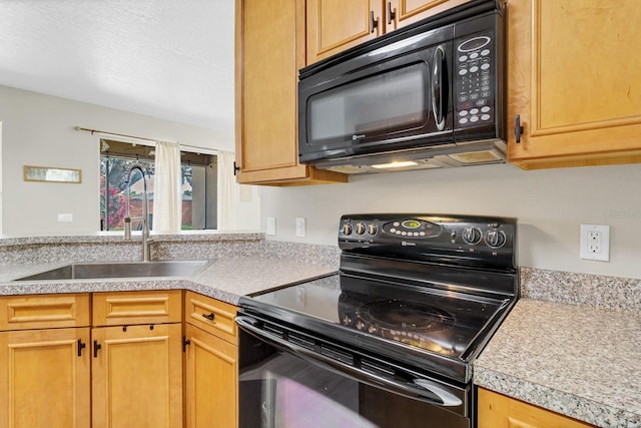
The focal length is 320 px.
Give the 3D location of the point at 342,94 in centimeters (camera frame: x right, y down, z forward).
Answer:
(8, -46, 122)

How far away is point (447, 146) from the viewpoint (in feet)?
3.30

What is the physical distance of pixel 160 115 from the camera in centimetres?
464

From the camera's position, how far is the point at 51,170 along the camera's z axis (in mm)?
3803

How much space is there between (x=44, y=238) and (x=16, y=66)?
229 centimetres

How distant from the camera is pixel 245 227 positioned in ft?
20.7

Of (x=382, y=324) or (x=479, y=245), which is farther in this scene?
(x=479, y=245)

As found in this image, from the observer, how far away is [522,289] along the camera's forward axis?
1.16m

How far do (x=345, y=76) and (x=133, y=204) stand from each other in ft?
15.2

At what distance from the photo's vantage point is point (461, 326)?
90cm

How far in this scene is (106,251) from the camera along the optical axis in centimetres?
191

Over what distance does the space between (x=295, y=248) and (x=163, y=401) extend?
976 mm

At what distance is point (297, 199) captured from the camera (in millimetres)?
1911

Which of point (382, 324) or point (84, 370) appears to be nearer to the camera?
point (382, 324)

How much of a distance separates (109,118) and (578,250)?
16.7 feet

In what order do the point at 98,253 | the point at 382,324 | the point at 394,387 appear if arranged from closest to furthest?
the point at 394,387, the point at 382,324, the point at 98,253

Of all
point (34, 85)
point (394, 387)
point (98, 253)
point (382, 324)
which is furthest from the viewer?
point (34, 85)

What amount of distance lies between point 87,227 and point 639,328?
5.06 metres

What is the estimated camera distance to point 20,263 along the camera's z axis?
1.77 metres

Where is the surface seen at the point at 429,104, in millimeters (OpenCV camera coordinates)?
(343, -345, 1006)

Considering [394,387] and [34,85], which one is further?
[34,85]

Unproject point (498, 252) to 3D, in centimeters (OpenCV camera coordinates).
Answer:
(62, 13, 112)

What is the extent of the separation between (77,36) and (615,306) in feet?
11.6
